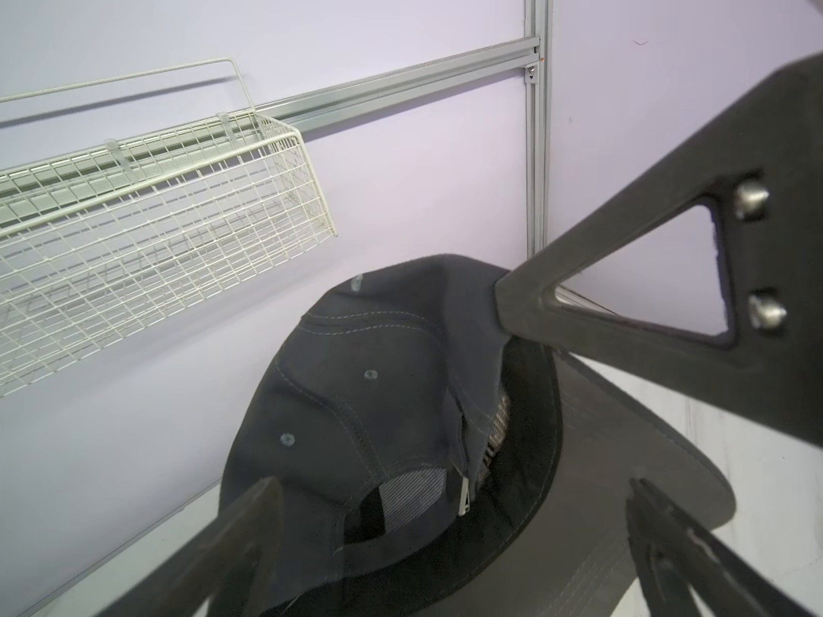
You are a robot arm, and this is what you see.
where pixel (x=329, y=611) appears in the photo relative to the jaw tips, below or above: Below
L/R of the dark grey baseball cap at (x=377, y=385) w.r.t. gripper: Left
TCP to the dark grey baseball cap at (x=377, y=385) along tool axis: 9.0 cm
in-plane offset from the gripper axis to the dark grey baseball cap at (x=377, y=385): Left: 4.5 cm and down: 3.6 cm
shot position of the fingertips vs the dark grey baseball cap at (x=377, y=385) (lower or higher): Lower
